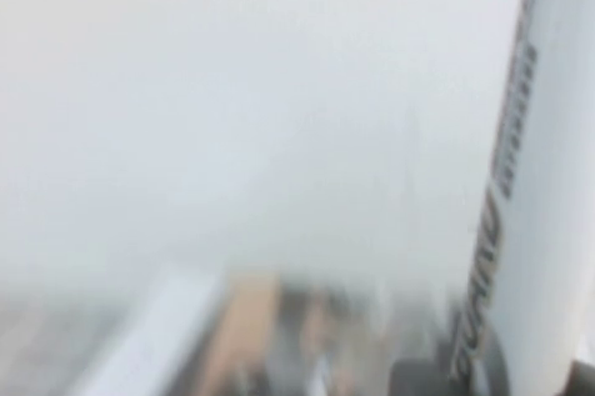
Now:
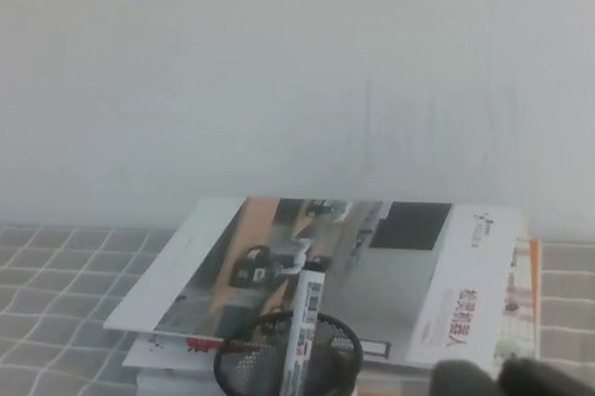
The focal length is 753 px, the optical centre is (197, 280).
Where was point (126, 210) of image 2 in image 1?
[59, 288]
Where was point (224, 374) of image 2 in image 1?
out of view
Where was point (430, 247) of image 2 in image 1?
hidden
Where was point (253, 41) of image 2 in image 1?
[249, 58]
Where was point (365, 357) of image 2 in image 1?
out of view
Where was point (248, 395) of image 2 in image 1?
out of view
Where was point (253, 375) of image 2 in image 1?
out of view
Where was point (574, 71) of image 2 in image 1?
out of view
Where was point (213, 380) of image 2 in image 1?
out of view
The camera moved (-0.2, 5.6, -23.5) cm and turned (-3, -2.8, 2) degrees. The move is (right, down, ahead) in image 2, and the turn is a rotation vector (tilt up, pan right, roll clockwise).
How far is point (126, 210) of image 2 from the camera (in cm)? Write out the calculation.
Same point in image 1: (59, 288)
Lens distortion: small
Without the rotation = (59, 288) rotated by (3, 2.8, -2) degrees = (96, 253)
Parallax in y = 253 − 210 = 43 px
Pixels from centre = 253 − 280 = -27 px
Depth = (focal length × move down − pixels from centre × move ahead) / parallax = (753 × 5.6 − (-27) × (-23.5)) / 43 = (4216.8 − 634.5) / 43 = 3582.3 / 43 = 83.3 cm
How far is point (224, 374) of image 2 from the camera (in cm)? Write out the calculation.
Same point in image 1: out of view, so can't triangulate
Estimated depth ≈ 46.5 cm
